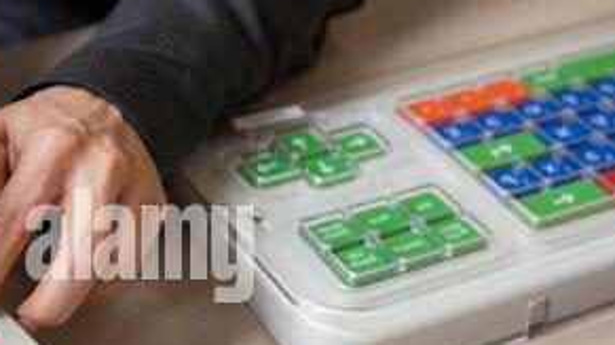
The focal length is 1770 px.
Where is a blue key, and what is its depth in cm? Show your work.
Pixel: (514, 178)
Opposite edges: (487, 176), (539, 183)
Size in the image = sqrt((539 - 487)**2 + (183 - 176)**2) = 52 px
True size ~ 2.4 cm
Depth = focal length * true size / size in the image = 1770 * 2.4 / 52 = 81.7 cm
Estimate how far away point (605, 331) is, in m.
0.750
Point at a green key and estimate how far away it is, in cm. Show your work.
Pixel: (563, 204)
Opposite edges: (520, 212), (607, 195)
Size in the image = sqrt((607 - 520)**2 + (212 - 195)**2) = 89 px
True size ~ 3.8 cm
Depth = focal length * true size / size in the image = 1770 * 3.8 / 89 = 75.6 cm
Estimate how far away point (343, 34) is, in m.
0.996
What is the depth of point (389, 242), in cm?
75.0
